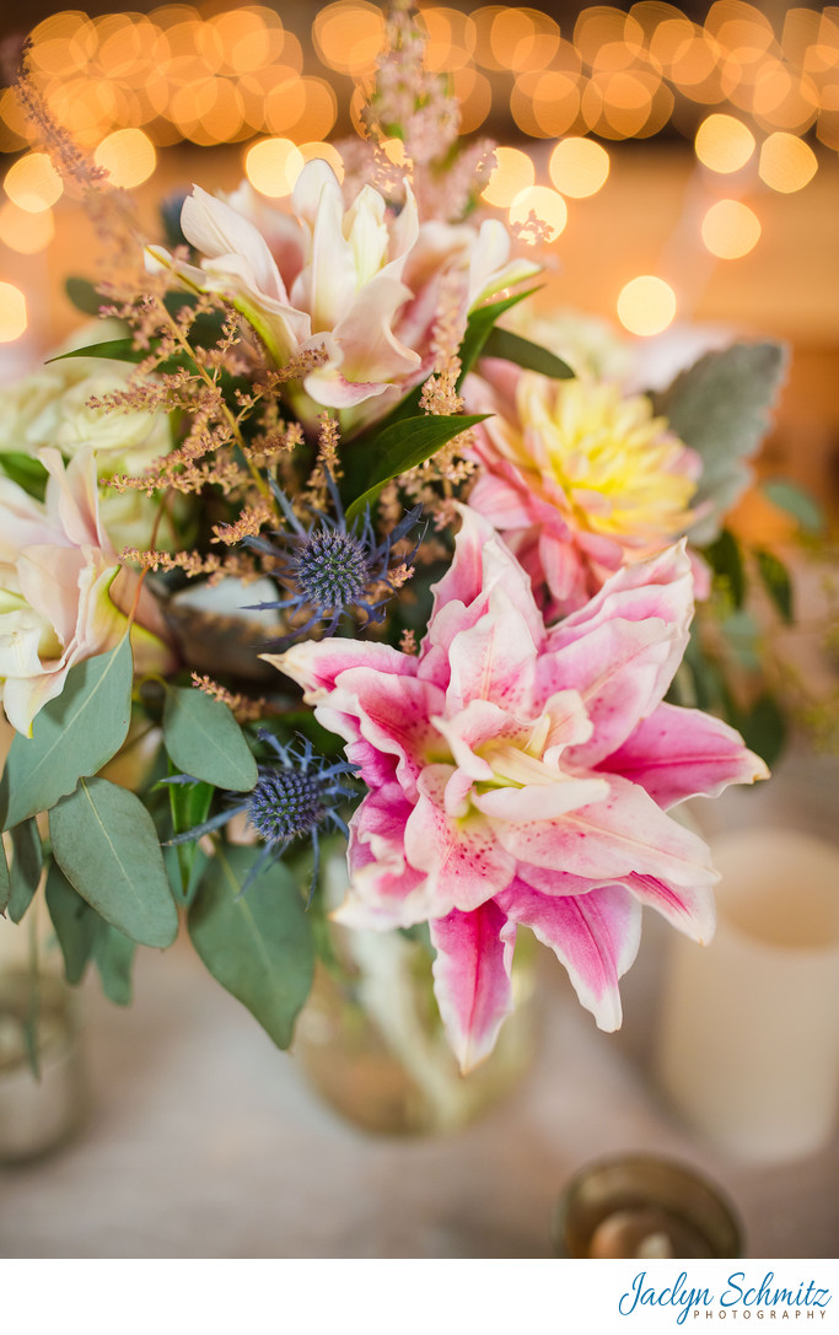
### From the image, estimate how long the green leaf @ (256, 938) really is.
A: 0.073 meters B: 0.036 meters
A: 0.073 meters

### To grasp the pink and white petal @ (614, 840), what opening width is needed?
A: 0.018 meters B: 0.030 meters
B: 0.030 meters

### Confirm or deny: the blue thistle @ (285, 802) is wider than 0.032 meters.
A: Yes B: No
A: Yes

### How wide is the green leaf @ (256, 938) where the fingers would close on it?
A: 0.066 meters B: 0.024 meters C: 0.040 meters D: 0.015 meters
C: 0.040 meters

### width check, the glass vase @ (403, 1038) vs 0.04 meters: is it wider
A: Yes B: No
A: Yes

